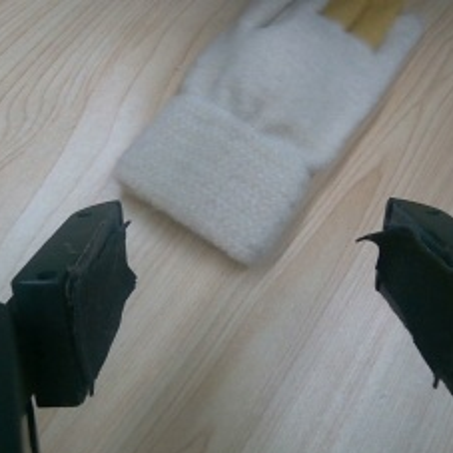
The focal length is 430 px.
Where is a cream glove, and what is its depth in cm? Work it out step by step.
Pixel: (286, 84)
Endpoints: (204, 54), (339, 152)
Apparent span = sqrt((339 - 204)^2 + (152 - 54)^2) = 167 px
True span ≈ 8.2 cm
Distance = focal length * true span / apparent span = 430 * 8.2 / 167 = 21.1 cm
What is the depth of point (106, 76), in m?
0.216
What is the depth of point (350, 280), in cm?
18.8
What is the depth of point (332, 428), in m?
0.165
